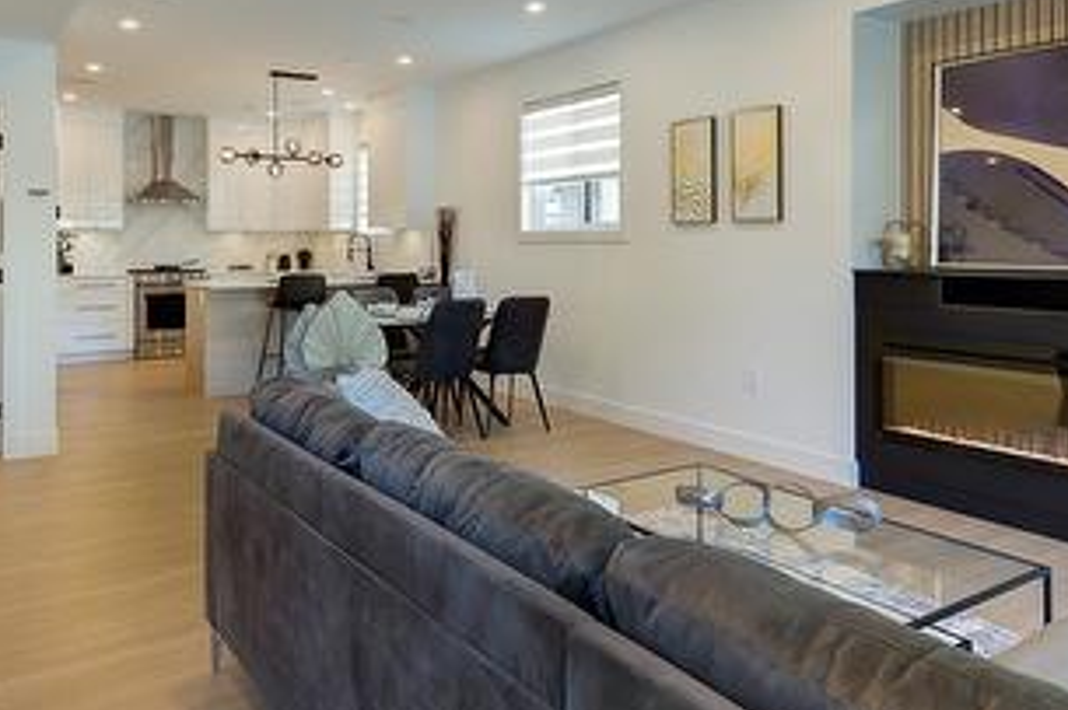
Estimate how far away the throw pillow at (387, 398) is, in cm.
282.2
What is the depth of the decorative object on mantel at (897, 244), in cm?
437.9
